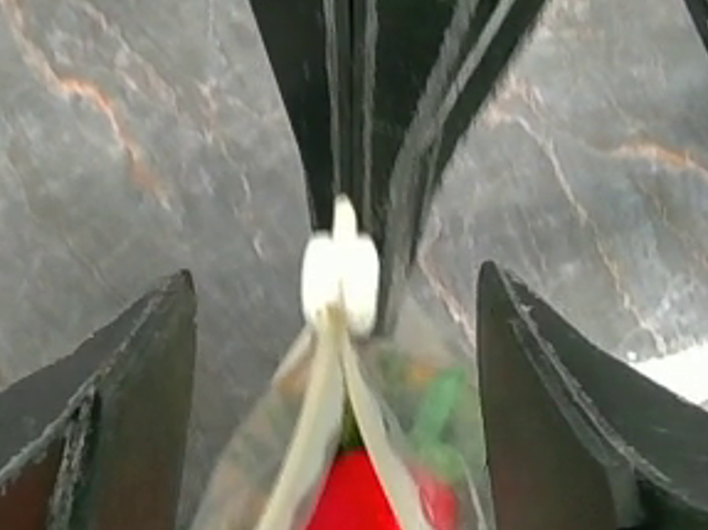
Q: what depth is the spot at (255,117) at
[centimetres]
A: 45.8
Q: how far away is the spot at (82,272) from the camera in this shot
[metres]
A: 0.438
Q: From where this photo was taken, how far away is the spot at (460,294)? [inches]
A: 16.7
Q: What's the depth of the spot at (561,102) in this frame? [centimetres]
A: 45.1
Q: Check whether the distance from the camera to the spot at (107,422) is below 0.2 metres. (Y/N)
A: Y
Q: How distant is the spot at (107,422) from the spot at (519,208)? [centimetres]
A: 35.6
